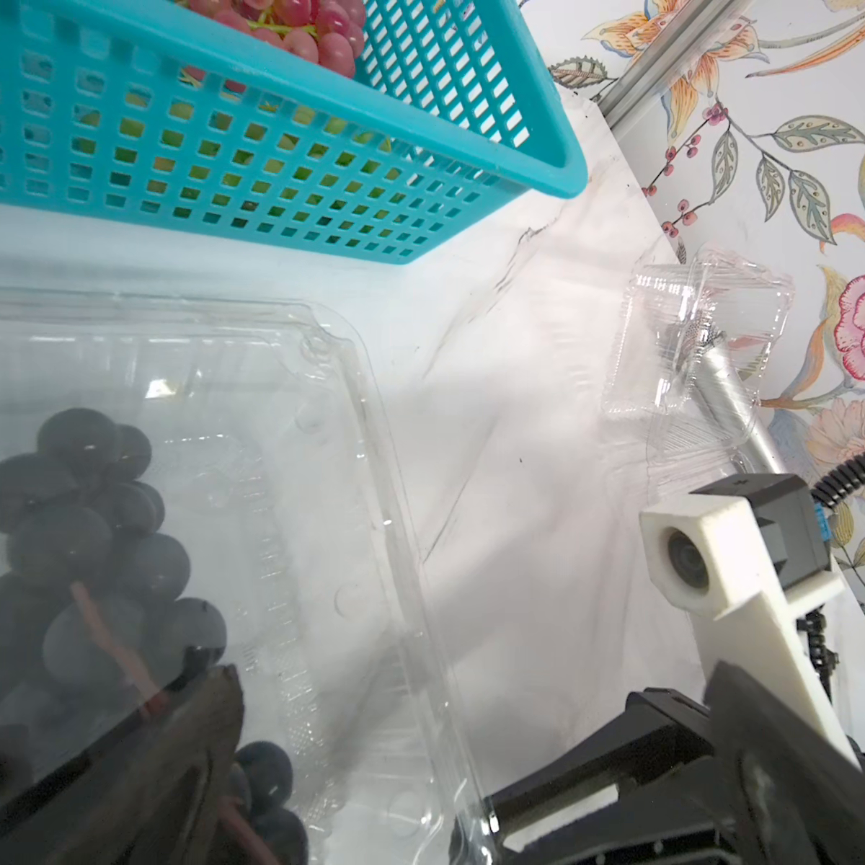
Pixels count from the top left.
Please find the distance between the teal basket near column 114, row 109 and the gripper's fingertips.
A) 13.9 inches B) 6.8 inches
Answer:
B) 6.8 inches
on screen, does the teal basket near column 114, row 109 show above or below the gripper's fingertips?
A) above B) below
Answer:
A) above
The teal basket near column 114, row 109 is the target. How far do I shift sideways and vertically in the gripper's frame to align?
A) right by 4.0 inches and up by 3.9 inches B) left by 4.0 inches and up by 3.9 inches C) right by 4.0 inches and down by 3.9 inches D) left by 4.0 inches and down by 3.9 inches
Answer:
B) left by 4.0 inches and up by 3.9 inches
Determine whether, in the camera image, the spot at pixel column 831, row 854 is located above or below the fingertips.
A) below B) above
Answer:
A) below
